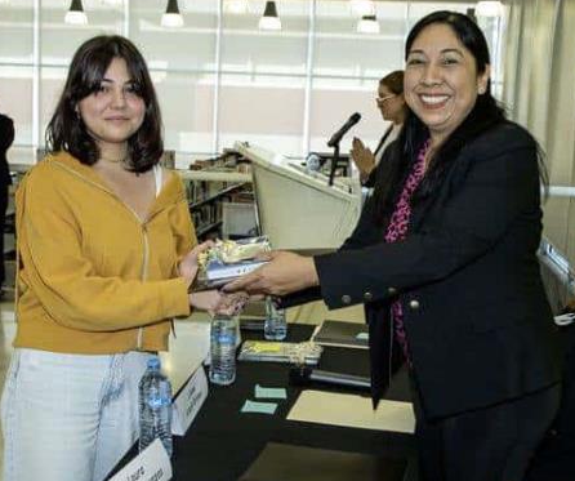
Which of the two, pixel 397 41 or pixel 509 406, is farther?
pixel 397 41

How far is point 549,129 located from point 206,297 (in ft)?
26.4

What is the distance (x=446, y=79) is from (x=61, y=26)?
1371 cm

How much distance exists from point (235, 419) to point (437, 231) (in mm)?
653

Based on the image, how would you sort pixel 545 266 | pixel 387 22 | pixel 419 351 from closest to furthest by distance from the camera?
pixel 419 351
pixel 545 266
pixel 387 22

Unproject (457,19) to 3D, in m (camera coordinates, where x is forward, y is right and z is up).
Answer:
(1.83, 0.35, 0.45)

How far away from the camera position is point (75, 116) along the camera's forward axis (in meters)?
1.84

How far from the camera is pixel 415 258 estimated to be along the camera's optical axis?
1772 mm

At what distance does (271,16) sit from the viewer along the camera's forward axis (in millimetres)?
12055

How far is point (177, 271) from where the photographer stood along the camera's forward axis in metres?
1.99

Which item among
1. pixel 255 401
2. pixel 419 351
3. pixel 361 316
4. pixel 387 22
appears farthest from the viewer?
pixel 387 22

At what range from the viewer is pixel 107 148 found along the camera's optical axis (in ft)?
6.12

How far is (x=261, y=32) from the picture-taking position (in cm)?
1435

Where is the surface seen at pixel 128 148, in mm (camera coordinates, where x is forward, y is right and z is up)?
(1890, -331, 191)

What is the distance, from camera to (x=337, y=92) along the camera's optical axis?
14341 mm

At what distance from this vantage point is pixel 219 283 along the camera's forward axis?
6.43ft

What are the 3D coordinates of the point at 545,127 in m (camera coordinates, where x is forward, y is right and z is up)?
(9.67, 2.82, 1.24)

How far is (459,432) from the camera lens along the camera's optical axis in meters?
1.83

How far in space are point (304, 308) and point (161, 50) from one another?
37.8 feet

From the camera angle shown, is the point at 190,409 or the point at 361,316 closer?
the point at 190,409

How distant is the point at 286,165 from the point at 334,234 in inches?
12.4

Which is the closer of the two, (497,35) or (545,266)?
(545,266)

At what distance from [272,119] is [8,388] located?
1292cm
